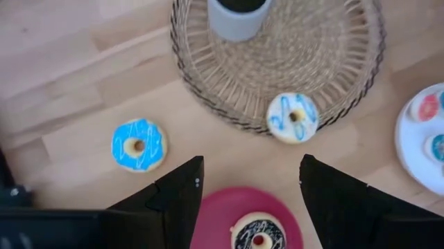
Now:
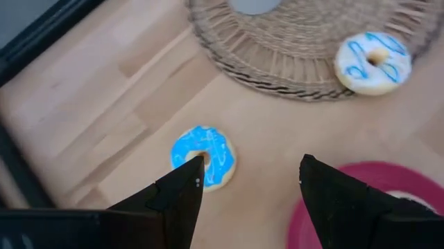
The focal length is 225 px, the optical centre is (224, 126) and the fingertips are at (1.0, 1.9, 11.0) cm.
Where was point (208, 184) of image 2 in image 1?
[135, 168]
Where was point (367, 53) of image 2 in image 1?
[292, 109]
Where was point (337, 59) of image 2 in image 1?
[270, 105]
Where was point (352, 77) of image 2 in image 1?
[272, 125]
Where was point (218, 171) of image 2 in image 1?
[147, 161]
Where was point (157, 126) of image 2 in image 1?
[111, 104]
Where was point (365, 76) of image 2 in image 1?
[281, 127]
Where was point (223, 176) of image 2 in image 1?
[150, 165]
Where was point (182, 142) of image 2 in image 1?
[126, 129]
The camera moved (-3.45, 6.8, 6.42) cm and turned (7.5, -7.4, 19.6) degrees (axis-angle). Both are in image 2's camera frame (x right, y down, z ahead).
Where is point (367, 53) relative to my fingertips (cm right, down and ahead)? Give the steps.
In image 1: (292, 109)
Lens distortion: small
Corrected for the turn = (292, 109) rotated by (-7.5, 7.4, -19.6) degrees = (319, 110)
Disparity in y = 110 - 53 = 57 px
Pixels from centre = 110 - 126 = -16 px
Depth = (focal length * move down - pixels from centre * move ahead) / disparity = (225 * 6.8 - (-16) * 6.42) / 57 = (1530 - (-102.72)) / 57 = 1632.72 / 57 = 28.6 cm
Right of the camera ≈ 18.5 cm
Down from the camera ≈ -9.5 cm
From the fingertips = (right, down, depth) - fingertips = (18.5, -9.5, 28.6) - (1.0, 1.9, 11.0) = (17.5, -11.4, 17.6) cm
Between the fingers? no
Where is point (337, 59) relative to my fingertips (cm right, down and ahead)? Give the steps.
In image 1: (270, 105)
Lens distortion: small
Corrected for the turn = (270, 105) rotated by (-7.5, 7.4, -19.6) degrees = (295, 114)
Disparity in y = 114 - 59 = 55 px
Pixels from centre = 114 - 126 = -12 px
Depth = (focal length * move down - pixels from centre * move ahead) / disparity = (225 * 6.8 - (-12) * 6.42) / 55 = (1530 - (-77.04)) / 55 = 1607.04 / 55 = 29.2 cm
Right of the camera ≈ 14.8 cm
Down from the camera ≈ -8.9 cm
From the fingertips = (right, down, depth) - fingertips = (14.8, -8.9, 29.2) - (1.0, 1.9, 11.0) = (13.8, -10.8, 18.2) cm
Between the fingers? no
